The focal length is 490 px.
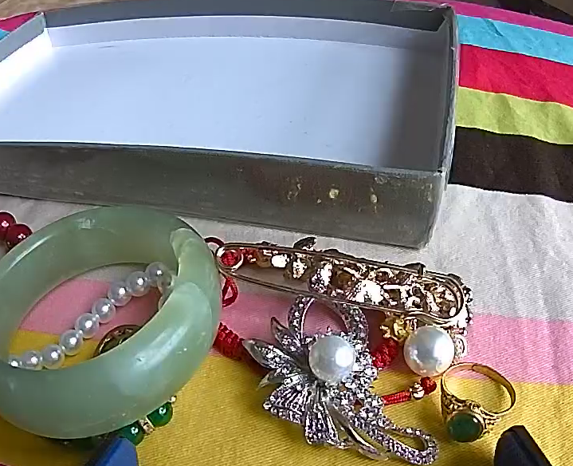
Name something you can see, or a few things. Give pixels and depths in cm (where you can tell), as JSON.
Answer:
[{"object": "jade bangle", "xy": [92, 325]}, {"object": "gold pin brooch", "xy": [355, 282], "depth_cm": 13.3}, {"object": "empty grey box", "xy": [156, 178], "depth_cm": 16.5}, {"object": "crystal pearl brooch", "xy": [339, 389], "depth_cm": 11.4}, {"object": "green-stone ring", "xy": [467, 409]}]

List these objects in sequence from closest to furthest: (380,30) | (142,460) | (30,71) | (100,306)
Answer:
(142,460) < (100,306) < (380,30) < (30,71)

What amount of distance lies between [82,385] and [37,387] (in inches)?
0.49

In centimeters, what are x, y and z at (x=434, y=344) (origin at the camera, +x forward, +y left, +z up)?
(12.0, -3.8, -2.8)

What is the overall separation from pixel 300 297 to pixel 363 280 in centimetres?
1.8

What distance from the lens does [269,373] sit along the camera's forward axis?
0.387 ft

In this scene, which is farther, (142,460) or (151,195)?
(151,195)

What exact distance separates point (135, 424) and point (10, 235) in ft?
0.325

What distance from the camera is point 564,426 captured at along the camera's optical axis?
110 millimetres

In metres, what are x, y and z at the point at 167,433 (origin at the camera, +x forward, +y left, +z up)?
(0.118, 0.032, -0.051)

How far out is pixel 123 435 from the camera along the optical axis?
0.366ft

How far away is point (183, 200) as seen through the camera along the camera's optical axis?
17.0cm

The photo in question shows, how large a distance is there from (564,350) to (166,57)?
26.0 cm

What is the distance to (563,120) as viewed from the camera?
0.220 m

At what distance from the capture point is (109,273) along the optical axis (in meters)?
0.159

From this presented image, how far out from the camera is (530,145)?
20.3cm

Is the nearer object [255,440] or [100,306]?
[255,440]

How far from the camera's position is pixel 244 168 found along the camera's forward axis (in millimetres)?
152
